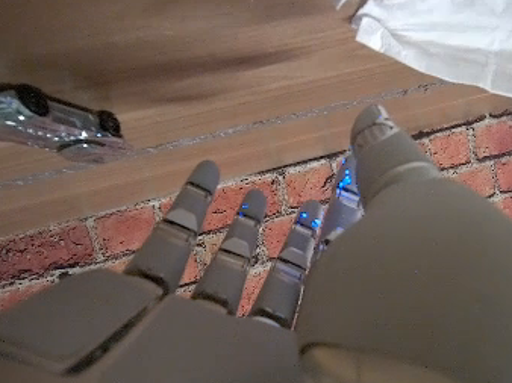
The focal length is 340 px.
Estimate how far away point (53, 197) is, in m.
0.337
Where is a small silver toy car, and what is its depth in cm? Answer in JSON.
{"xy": [12, 114], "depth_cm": 13.7}
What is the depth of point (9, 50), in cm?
11.8
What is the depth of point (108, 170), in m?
0.295
